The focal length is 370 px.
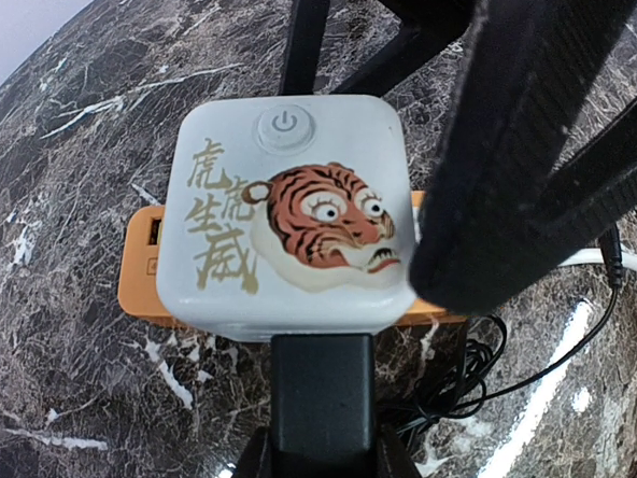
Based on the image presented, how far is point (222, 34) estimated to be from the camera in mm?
242

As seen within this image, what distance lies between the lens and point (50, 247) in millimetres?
187

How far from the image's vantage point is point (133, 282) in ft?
0.454

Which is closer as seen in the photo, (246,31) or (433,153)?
(433,153)

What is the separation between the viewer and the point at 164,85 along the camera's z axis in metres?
0.227

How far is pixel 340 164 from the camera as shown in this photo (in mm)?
81

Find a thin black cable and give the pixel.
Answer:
[545,373]

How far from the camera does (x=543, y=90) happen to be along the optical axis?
2.8 cm

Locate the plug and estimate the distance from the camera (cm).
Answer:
(291, 230), 7.5 cm

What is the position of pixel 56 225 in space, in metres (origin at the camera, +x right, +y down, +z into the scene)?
(-0.165, -0.009, 0.193)

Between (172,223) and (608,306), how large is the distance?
0.638 feet

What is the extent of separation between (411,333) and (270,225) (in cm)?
10.1

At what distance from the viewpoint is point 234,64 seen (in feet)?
0.743

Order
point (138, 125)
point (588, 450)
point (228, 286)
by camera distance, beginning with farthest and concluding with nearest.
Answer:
point (138, 125) > point (588, 450) > point (228, 286)

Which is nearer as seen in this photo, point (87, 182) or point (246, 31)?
point (87, 182)

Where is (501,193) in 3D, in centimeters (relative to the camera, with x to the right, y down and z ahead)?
(1.9, -0.5, 3.5)

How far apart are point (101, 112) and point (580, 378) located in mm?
334

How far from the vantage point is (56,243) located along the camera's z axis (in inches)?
7.38

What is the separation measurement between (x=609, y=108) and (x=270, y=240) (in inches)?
10.22
